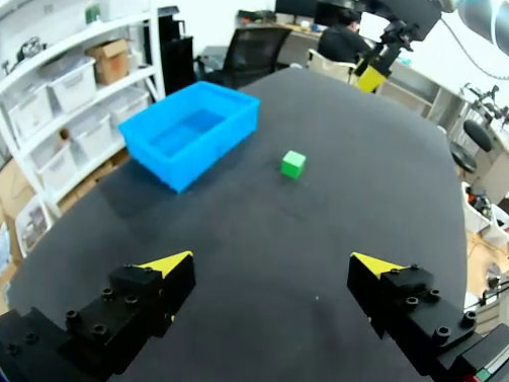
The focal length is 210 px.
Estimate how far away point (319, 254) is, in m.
0.268
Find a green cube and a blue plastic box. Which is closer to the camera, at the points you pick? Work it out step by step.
Green cube: pixel (292, 167), depth ≈ 34.8 cm
Blue plastic box: pixel (179, 136), depth ≈ 40.1 cm
Compare the depths: 34.8 < 40.1
Answer: green cube
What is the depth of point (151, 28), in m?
0.969
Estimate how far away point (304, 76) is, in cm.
73.4
